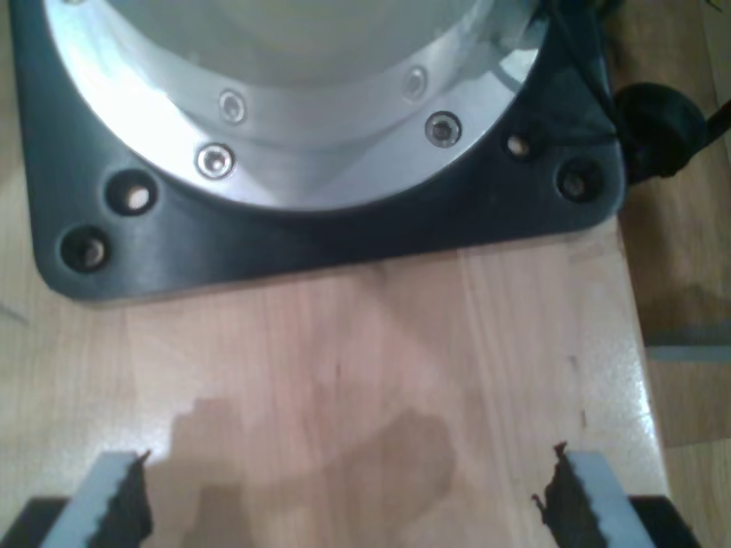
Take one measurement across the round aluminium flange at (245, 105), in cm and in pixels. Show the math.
Actual size ~ 9.5 cm
Edge pixels: (90, 105), (508, 105)
Apparent size = 508 - 90 = 418 px
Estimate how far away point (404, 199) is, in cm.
16.0
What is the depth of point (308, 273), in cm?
17.7
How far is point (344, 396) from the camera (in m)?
0.175
